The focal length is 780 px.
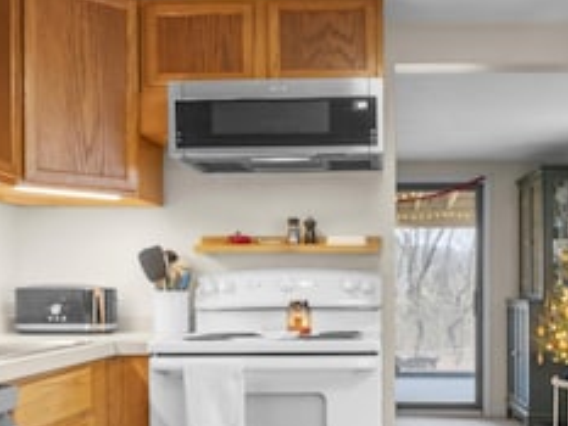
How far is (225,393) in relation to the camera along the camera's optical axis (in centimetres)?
257

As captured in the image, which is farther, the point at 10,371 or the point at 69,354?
the point at 69,354

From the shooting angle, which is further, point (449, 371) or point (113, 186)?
point (449, 371)

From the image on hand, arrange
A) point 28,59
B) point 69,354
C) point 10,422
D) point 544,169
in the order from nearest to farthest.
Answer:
point 10,422, point 69,354, point 28,59, point 544,169

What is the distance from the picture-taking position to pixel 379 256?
10.8ft

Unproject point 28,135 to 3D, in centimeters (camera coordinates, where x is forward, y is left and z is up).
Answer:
(293, 88, 26)

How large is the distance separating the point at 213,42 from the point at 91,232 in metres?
0.95

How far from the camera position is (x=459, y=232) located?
7080mm

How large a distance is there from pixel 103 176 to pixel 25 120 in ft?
1.09

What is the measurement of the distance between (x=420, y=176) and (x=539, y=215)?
1.24m

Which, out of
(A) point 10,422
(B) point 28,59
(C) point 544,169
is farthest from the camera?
(C) point 544,169

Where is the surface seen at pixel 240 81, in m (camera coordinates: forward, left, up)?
(3.11, 0.15, 0.49)

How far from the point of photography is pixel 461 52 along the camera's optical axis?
3423 millimetres

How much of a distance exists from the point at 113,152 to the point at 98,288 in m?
0.55

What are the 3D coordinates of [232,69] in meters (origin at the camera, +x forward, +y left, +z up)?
(3.17, 0.18, 0.54)

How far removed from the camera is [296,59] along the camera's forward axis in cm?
314

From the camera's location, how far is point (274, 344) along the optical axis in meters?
2.68

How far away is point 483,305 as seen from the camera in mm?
6802

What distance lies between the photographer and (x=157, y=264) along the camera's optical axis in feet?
10.5

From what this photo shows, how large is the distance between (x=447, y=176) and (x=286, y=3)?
4122mm

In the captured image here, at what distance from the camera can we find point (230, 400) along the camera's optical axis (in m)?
2.57

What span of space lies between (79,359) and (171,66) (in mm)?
1263
